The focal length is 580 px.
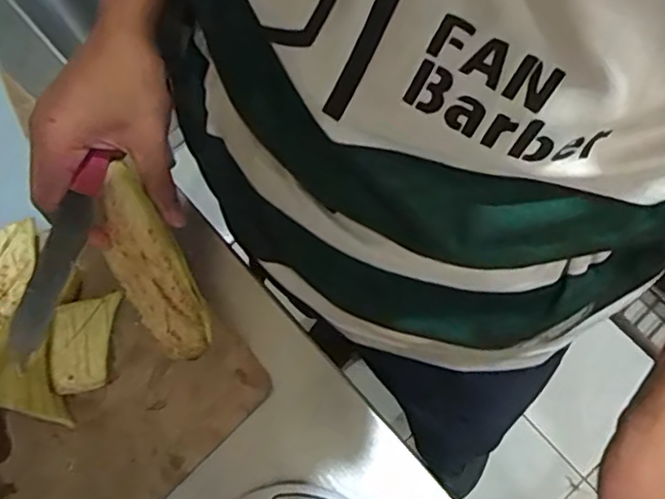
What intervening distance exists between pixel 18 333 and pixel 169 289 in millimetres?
93

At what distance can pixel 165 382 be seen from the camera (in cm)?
45.3

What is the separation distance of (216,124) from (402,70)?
16.1 cm

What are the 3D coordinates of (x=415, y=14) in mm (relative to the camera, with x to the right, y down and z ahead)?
(29, -83, 206)

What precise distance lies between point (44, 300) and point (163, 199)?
10.4 cm

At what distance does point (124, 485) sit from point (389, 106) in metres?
0.356

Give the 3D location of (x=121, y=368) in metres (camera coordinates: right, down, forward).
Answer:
(-0.166, 0.094, 0.458)

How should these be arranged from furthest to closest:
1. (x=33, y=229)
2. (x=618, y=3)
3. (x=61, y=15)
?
(x=61, y=15)
(x=33, y=229)
(x=618, y=3)

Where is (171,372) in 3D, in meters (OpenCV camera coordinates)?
(-0.126, 0.096, 0.456)

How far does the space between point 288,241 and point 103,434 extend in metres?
0.251

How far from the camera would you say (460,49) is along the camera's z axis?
8.24 inches

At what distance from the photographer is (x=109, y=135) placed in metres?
0.389

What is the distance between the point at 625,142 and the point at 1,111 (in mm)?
630

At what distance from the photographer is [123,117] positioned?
0.388m

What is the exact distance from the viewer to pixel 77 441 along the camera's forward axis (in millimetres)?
444

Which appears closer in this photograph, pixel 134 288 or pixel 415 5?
pixel 415 5

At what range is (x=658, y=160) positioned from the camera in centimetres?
23.6

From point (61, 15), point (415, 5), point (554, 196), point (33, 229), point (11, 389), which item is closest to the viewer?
point (415, 5)

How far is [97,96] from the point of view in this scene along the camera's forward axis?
1.237 feet

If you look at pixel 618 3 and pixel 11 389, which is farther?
pixel 11 389

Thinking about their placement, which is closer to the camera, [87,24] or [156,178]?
[156,178]

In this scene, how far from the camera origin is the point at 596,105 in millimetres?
203

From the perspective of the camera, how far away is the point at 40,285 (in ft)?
1.199
